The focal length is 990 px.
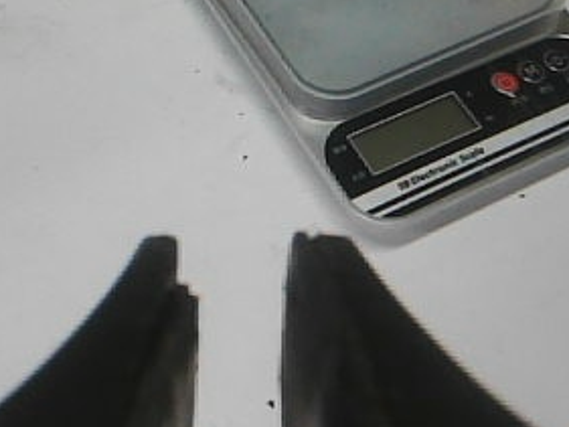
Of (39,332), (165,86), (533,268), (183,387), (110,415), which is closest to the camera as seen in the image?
(110,415)

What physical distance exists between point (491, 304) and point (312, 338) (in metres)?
0.298

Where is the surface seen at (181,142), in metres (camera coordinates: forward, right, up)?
(0.424, -0.044, 0.030)

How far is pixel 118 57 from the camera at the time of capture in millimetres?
445

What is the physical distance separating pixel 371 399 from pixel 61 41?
1.270ft

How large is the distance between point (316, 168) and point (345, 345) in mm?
310

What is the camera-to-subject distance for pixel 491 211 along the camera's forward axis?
0.420 m

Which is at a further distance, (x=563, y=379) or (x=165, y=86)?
(x=165, y=86)

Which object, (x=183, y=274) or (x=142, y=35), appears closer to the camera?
(x=183, y=274)

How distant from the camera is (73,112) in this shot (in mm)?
427

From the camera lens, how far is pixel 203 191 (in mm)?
413

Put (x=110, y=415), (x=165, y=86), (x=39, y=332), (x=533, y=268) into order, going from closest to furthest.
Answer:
(x=110, y=415)
(x=39, y=332)
(x=533, y=268)
(x=165, y=86)

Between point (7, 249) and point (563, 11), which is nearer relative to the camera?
point (7, 249)

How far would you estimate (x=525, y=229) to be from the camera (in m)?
0.418

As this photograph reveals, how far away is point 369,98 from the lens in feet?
1.338

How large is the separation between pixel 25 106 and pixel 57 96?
15 millimetres

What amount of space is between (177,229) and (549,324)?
15.0cm

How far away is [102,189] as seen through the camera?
40.9 centimetres

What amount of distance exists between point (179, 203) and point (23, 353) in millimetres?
84

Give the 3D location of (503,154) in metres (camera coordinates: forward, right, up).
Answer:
(0.411, 0.090, 0.024)

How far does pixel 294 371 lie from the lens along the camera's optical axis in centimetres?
12.0

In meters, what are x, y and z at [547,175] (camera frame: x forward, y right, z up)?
(0.431, 0.112, 0.017)

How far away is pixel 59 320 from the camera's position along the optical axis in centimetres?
38.0
